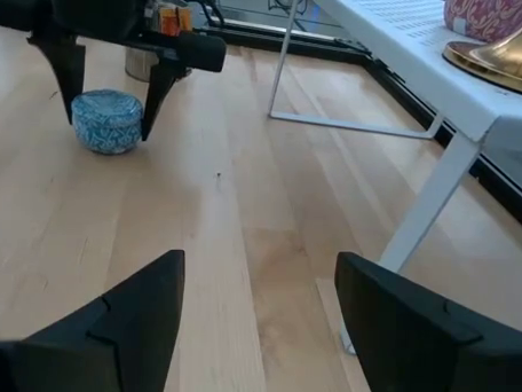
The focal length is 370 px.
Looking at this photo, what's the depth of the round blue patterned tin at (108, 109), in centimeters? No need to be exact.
Roughly 32 centimeters from the viewpoint.
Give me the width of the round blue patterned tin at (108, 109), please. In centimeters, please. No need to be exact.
Probably around 6 centimeters.
